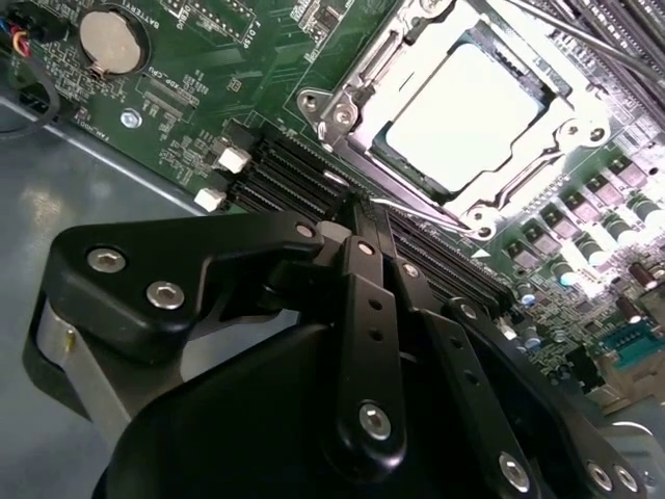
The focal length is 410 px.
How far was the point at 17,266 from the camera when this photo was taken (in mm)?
196

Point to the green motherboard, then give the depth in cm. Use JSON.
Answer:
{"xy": [240, 61], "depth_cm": 14.6}

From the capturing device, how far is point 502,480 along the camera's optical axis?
2.50 inches

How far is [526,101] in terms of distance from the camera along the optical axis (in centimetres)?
14.2

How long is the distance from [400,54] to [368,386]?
111 millimetres

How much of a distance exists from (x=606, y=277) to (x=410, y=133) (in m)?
0.126

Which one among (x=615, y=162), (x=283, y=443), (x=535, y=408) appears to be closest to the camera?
(x=283, y=443)

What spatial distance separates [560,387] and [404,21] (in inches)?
8.54

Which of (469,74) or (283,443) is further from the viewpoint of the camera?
(469,74)

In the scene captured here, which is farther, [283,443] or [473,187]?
[473,187]

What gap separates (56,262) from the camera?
0.234ft

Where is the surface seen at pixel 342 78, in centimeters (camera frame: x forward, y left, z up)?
(14.8, -0.4, 6.0)

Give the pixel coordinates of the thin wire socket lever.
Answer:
(420, 213)

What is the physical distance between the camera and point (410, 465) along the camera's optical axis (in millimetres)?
69

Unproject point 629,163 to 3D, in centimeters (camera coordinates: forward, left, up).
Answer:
(15.7, -11.5, 3.2)

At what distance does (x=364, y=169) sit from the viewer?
0.541 feet

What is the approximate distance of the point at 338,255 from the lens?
0.121 meters

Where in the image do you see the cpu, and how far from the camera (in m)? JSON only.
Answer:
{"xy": [471, 111], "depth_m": 0.145}

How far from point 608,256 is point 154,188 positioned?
20.1 centimetres

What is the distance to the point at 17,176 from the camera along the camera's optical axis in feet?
0.538
